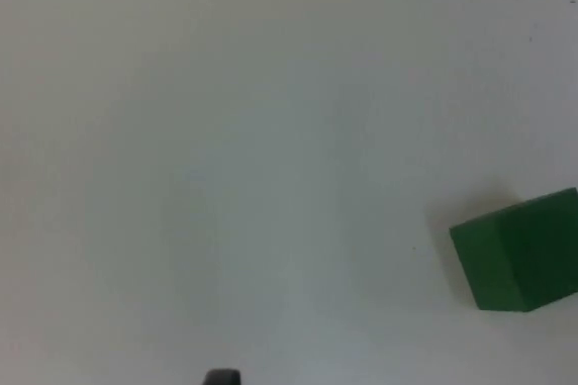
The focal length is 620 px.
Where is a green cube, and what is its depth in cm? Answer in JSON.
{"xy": [521, 252], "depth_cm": 30.9}
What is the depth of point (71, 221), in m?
0.323
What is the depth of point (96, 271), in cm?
32.1
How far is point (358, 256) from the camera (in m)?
0.344
